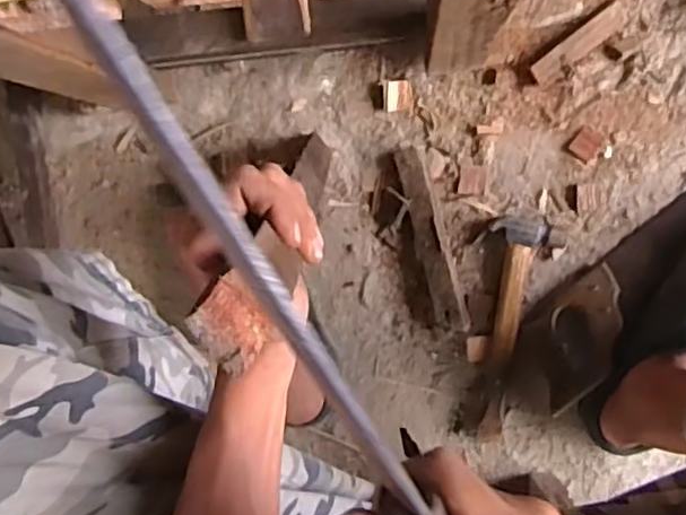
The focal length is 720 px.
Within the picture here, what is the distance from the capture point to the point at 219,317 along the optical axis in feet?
0.896

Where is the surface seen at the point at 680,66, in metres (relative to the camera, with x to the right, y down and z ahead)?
(0.354, -0.201, 0.748)

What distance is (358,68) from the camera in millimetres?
763

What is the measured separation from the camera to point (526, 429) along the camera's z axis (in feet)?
2.620

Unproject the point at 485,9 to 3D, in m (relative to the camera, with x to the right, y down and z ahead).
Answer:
(0.101, -0.175, 0.511)

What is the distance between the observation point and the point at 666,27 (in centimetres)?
74.3

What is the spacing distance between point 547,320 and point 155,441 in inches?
18.98

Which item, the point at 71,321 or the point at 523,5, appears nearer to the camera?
the point at 71,321

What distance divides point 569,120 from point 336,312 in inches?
12.76

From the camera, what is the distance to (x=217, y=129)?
79.2 cm

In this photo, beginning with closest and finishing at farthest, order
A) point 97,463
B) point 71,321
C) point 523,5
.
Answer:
point 97,463 → point 71,321 → point 523,5

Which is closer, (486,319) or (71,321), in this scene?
(71,321)

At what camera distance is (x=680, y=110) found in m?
0.753

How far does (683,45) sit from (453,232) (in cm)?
30.6

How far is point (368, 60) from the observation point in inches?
29.84

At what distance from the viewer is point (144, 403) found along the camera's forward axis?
0.418m

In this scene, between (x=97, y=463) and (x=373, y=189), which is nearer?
(x=97, y=463)

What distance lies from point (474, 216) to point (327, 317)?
0.196 metres

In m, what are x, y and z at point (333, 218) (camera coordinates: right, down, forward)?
(-0.009, -0.042, 0.791)

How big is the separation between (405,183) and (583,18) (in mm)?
247

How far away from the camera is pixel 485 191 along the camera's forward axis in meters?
0.777

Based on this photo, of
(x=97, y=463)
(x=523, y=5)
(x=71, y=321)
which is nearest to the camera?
(x=97, y=463)

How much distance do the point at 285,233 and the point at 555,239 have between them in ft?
1.497
